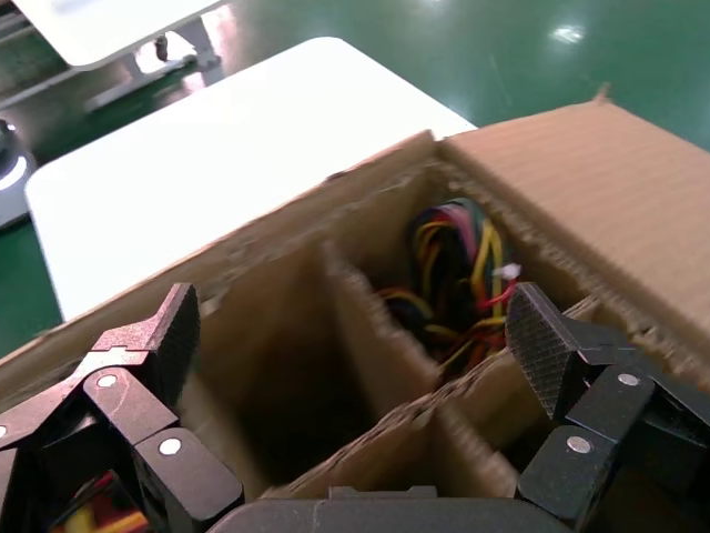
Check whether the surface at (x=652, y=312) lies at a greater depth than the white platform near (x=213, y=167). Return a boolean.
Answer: false
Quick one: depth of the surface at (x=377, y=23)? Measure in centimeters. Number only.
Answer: 209.1
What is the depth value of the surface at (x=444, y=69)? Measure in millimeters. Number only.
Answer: 1827
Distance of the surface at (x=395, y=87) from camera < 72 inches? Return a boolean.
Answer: true
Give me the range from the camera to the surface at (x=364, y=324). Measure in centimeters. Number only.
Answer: 23.2
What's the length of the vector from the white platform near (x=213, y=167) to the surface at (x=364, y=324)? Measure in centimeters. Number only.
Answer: 54.3
